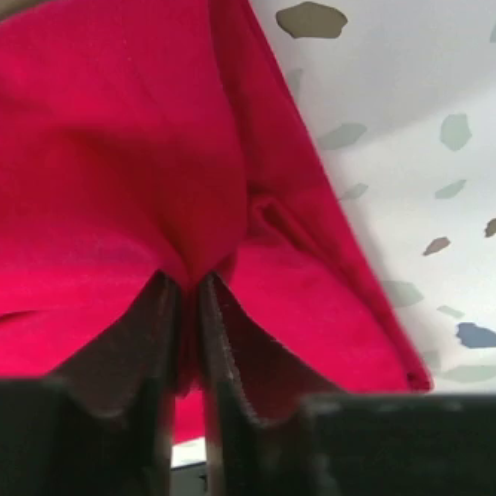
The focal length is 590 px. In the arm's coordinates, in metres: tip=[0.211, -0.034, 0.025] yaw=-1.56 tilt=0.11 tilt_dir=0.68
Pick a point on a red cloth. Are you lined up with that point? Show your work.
Red cloth: at (116, 137)
Where the gripper would land: (193, 220)
Offset right in the image ~ -0.018 m
Offset up in the image ~ 0.035 m
Image right, in the arm's axes = (cos(yaw), sin(yaw)) = (cos(-1.56), sin(-1.56)) = (0.011, -1.000)
Image up, in the arm's axes = (-sin(yaw), cos(yaw)) = (1.000, 0.011)
Move = offset right * image right + offset up * image up = -0.018 * (0.011, -1.000) + 0.035 * (1.000, 0.011) = (0.035, 0.018) m
New position = tip + move = (0.211, -0.034) + (0.035, 0.018) = (0.246, -0.016) m
Distance to move = sqrt(0.035**2 + 0.018**2) = 0.039 m
Lined up (within 0.02 m)? 0.039 >= 0.02, so no
